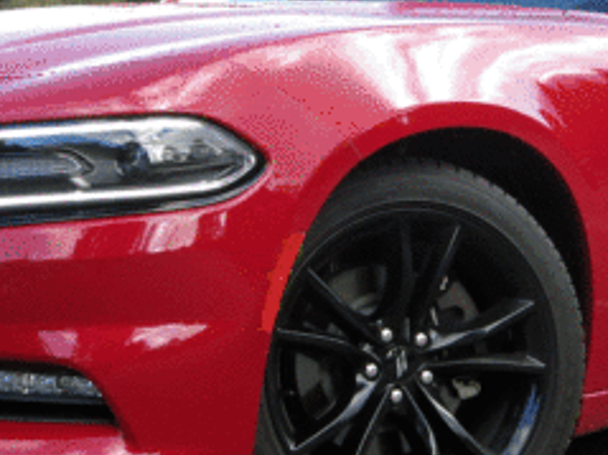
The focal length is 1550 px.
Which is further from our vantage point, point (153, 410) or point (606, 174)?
point (606, 174)

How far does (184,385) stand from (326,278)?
1.31 feet

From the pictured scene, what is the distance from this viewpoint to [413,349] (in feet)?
9.84

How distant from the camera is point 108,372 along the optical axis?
262 cm

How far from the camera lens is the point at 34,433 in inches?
105

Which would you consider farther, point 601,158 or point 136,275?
point 601,158

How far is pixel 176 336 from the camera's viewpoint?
8.71ft

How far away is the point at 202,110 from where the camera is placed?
106 inches

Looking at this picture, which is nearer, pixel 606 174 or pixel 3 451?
pixel 3 451

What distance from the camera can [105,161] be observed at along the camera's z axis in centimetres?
265

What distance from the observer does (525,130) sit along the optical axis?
3.09 metres

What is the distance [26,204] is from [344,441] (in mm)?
772

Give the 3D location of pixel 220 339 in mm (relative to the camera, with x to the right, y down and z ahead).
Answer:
(-144, 193, 2696)

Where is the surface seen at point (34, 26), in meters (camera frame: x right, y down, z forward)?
(-0.54, -0.41, 3.15)

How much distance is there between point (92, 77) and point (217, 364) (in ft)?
1.79

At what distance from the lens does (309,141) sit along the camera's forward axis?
2.78 meters

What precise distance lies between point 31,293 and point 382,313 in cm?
72

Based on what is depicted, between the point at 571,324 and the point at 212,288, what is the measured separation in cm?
86

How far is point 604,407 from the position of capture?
3.35m

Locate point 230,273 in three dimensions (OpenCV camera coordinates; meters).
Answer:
(-0.13, 0.08, 2.68)

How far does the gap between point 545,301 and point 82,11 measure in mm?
1212
